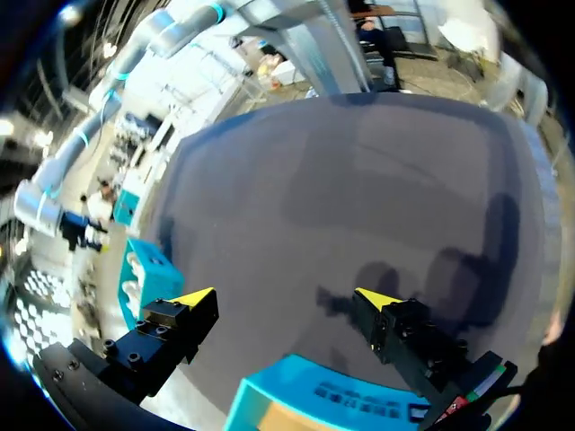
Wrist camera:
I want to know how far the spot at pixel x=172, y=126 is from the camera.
329.9 cm
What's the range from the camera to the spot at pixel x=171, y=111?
324.9 cm
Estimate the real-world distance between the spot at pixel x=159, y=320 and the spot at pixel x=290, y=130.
52.2 cm
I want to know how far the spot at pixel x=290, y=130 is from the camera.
48.8 cm
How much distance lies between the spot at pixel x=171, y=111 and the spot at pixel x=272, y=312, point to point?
472.2 cm
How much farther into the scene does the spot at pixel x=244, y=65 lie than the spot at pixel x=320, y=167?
235.2 cm
